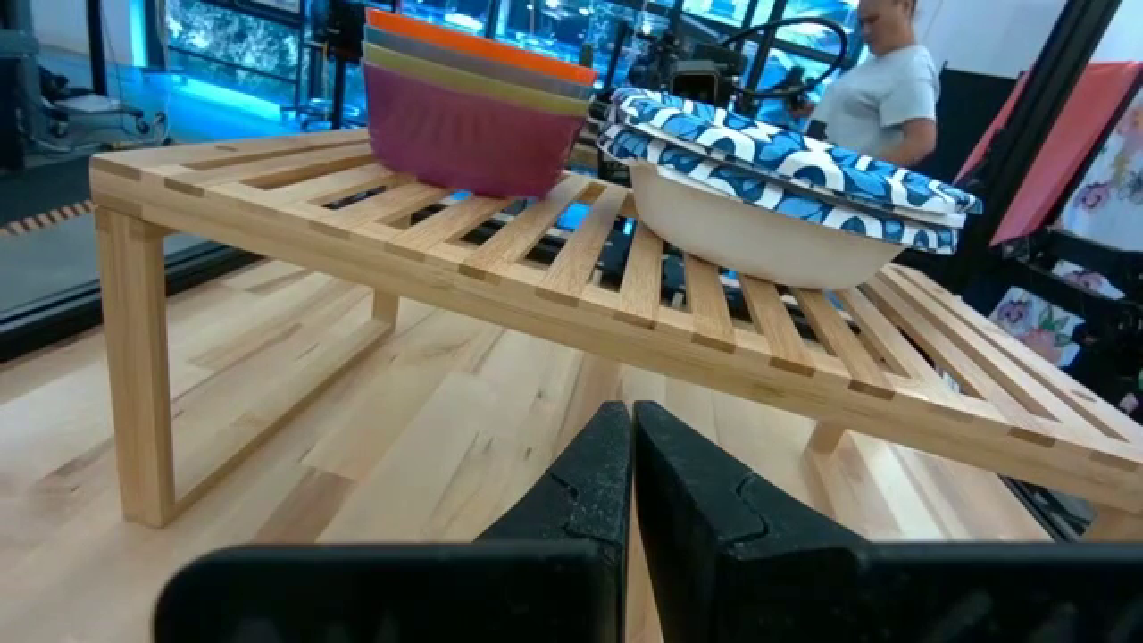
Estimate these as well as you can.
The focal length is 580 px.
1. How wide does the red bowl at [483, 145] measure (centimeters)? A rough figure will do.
4 centimeters
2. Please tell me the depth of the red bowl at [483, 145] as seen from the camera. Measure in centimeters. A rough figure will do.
27 centimeters
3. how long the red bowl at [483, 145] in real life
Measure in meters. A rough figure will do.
0.10 meters
